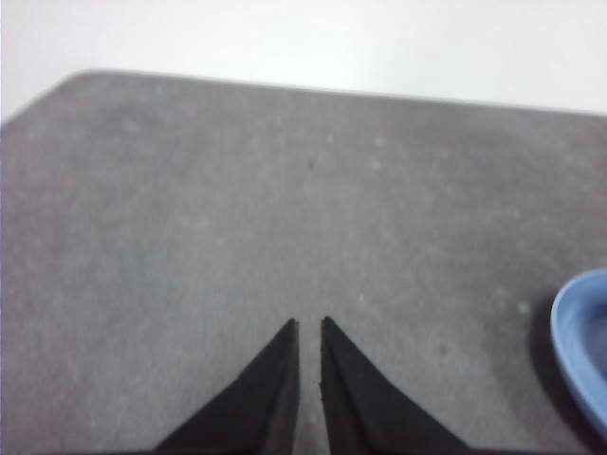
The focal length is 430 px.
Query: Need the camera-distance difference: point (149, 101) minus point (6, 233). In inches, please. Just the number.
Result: 10.3
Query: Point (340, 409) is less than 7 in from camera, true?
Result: yes
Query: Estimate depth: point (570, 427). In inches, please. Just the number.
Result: 9.4
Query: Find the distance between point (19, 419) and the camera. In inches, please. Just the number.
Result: 8.3
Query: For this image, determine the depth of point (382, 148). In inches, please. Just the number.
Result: 21.3
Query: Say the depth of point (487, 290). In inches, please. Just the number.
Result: 13.0
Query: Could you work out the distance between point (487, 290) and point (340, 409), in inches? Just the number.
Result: 10.9
